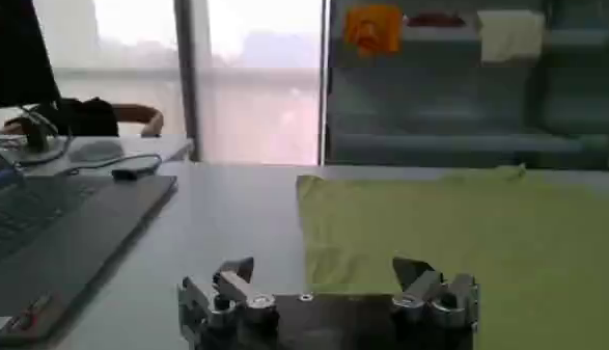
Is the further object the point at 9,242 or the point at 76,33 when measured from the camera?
the point at 76,33

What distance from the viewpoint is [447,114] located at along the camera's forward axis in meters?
1.557

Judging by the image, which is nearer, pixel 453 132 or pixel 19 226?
pixel 19 226

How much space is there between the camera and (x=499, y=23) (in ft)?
3.590

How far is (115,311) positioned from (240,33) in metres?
1.624

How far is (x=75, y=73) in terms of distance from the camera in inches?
71.69

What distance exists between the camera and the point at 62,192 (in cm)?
50.2

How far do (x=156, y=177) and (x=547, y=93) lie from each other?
160.0cm

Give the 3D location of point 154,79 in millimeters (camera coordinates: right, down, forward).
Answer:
(-794, -503, 1807)

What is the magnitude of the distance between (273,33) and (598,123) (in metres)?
1.440

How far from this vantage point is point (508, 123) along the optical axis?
4.821 ft

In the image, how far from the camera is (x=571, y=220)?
473mm

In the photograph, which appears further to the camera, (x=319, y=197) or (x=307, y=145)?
(x=307, y=145)

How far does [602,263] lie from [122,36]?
2.028 m

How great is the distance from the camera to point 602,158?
3.815 feet

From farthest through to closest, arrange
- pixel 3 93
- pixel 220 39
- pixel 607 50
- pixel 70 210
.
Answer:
pixel 220 39, pixel 607 50, pixel 3 93, pixel 70 210

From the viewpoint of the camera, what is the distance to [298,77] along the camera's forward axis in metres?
1.730

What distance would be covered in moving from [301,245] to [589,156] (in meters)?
1.320

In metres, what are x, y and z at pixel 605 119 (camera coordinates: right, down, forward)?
(1.176, -0.214, 1.331)

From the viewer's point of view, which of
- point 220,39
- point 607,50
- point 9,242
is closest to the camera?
point 9,242

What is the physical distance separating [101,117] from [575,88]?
2.055 m

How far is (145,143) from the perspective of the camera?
833mm

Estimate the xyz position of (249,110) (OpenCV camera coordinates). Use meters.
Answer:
(-0.289, -0.338, 1.809)
